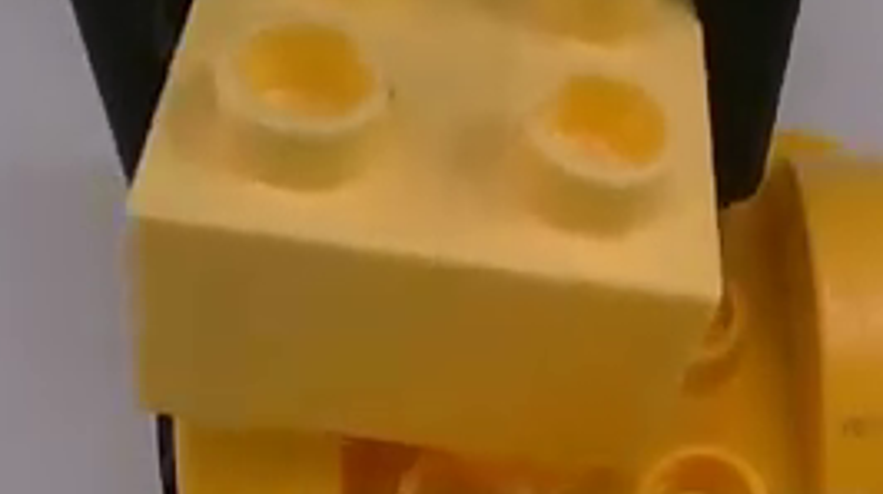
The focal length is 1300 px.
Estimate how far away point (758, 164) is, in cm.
9.8
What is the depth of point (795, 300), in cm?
9.2
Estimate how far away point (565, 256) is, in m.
0.072
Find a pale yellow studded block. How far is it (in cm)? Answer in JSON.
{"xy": [426, 217], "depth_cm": 7.4}
